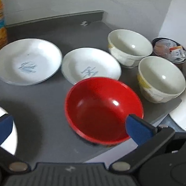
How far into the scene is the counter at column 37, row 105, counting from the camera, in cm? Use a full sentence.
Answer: The z-distance from the camera to the counter at column 37, row 105 is 42.9 cm.
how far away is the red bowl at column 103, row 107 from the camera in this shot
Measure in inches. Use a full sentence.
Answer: The camera is separated from the red bowl at column 103, row 107 by 17.0 in.
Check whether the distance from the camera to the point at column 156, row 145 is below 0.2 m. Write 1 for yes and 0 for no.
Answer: 1
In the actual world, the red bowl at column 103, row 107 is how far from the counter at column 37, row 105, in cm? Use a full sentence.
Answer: The direct distance between the red bowl at column 103, row 107 and the counter at column 37, row 105 works out to 16.6 cm.
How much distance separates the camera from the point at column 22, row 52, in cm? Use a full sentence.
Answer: Along the camera's viewing axis, the point at column 22, row 52 is 52.6 cm out.
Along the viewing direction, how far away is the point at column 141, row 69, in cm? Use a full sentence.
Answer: The range from the camera to the point at column 141, row 69 is 48.8 cm.
